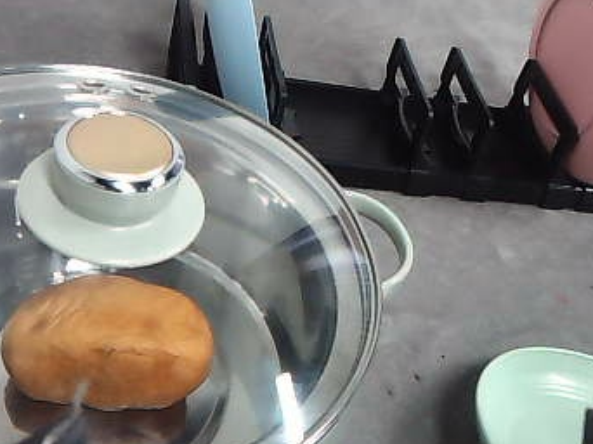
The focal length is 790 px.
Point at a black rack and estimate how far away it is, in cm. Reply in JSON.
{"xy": [399, 139], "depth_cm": 67.1}
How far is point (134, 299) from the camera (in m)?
0.368
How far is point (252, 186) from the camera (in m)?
0.421
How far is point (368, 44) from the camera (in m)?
0.797
